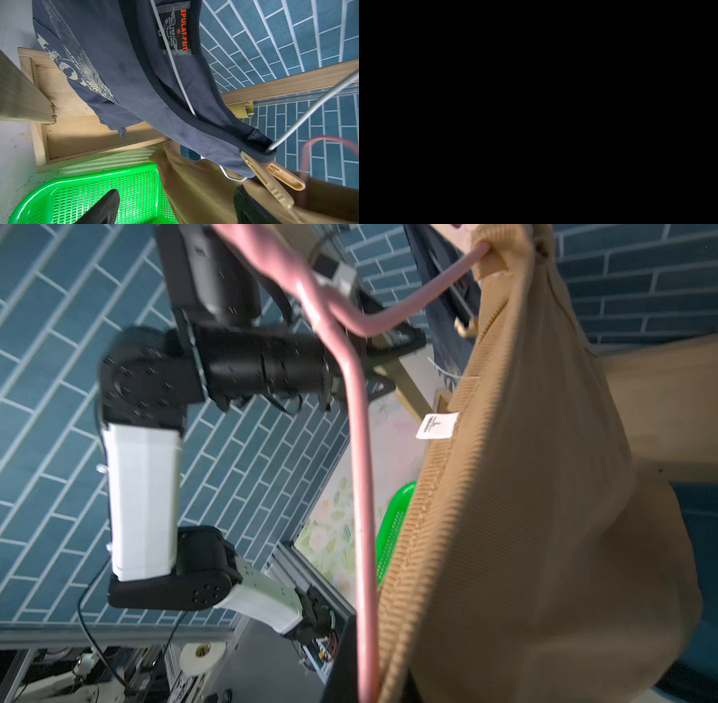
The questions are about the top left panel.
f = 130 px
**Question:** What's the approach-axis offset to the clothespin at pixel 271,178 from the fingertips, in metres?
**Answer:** 0.024 m

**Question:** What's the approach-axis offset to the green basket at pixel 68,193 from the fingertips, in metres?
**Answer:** 0.141 m

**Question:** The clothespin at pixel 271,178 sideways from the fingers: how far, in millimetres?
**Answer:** Right 96 mm

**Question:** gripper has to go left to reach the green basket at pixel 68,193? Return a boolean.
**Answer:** True

